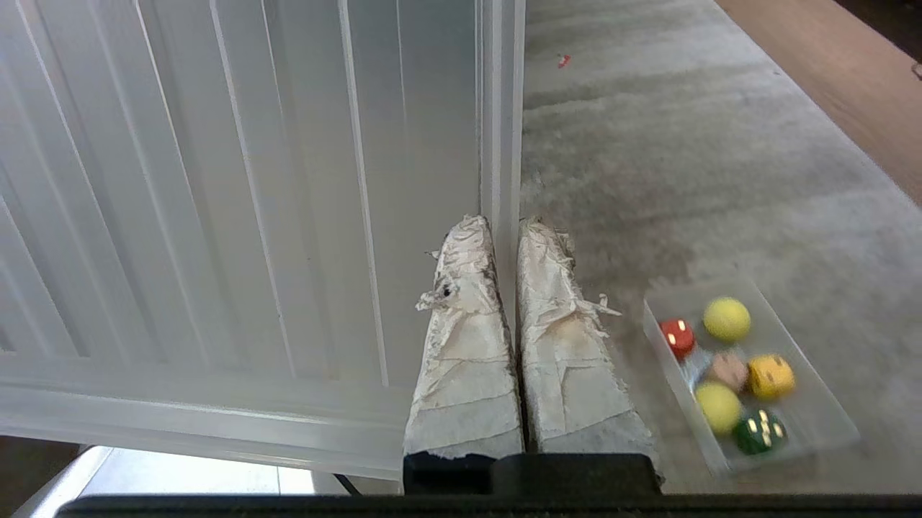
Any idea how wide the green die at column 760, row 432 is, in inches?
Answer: 2.5 inches wide.
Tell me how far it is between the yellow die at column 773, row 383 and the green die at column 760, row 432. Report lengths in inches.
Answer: approx 3.1 inches
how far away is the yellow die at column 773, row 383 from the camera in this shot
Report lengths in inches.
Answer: The yellow die at column 773, row 383 sits about 25.8 inches away.
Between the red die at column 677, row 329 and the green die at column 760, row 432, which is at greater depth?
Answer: The red die, I'd say.
